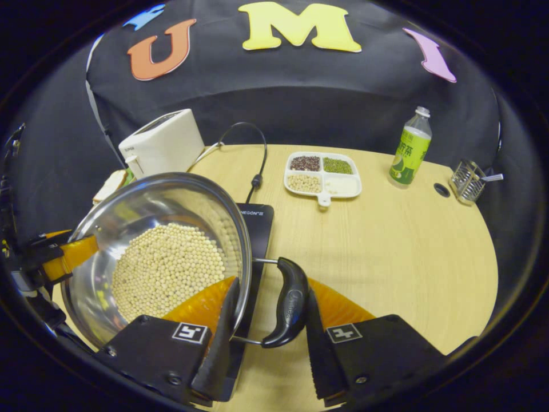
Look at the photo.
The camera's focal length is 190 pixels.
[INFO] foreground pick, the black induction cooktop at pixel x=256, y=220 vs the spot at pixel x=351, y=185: The black induction cooktop at pixel x=256, y=220.
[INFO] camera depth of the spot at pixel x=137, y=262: 19.7cm.
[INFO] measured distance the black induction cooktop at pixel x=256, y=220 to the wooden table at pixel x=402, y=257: 25.0cm.
